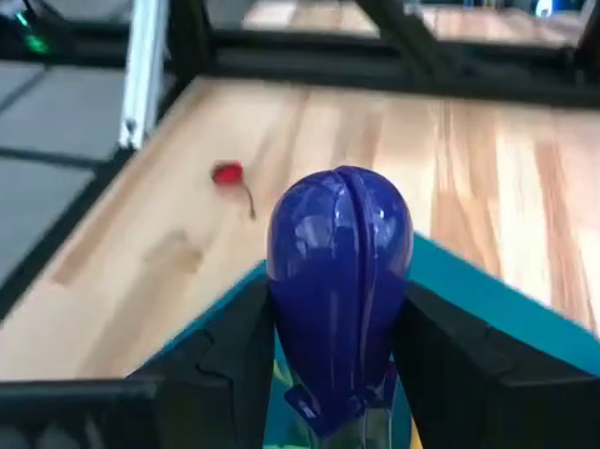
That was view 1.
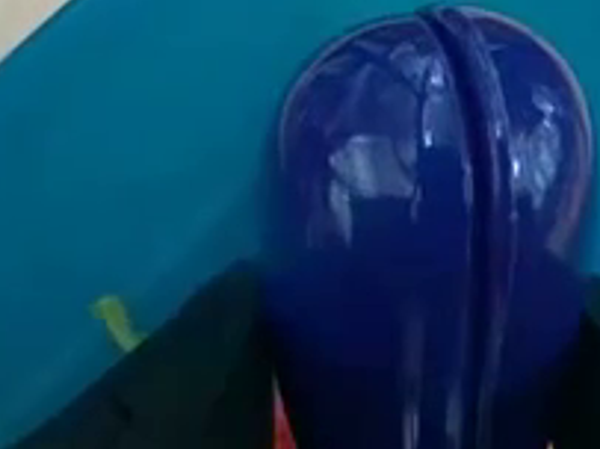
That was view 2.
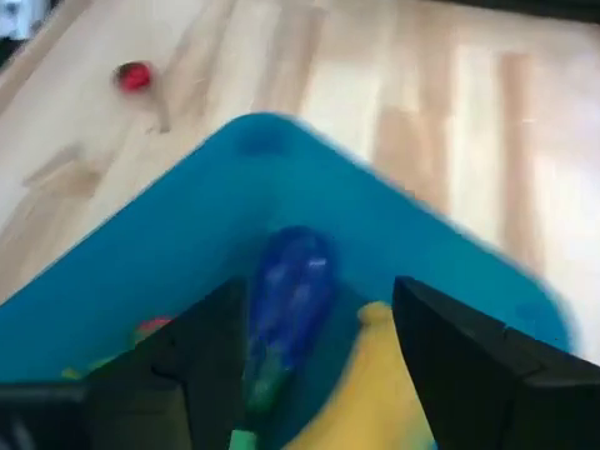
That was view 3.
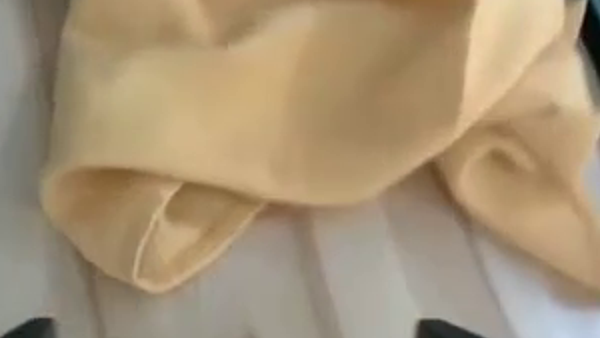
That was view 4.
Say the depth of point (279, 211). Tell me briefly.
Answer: I'd estimate 13.5 inches.
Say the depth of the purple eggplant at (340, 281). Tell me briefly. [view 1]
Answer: Depth: 3.1 inches.
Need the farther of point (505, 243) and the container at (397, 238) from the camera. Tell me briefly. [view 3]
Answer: The farther one is point (505, 243).
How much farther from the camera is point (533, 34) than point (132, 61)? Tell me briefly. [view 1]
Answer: It's 2.9 inches farther away.
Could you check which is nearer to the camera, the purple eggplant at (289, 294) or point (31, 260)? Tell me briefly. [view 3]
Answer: The purple eggplant at (289, 294) is in front.
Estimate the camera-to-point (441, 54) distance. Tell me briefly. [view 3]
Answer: Maybe 10.4 inches.
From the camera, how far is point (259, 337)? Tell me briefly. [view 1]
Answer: Estimated at 3.0 inches.
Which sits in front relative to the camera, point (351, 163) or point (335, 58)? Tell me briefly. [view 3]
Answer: I'd say point (351, 163).
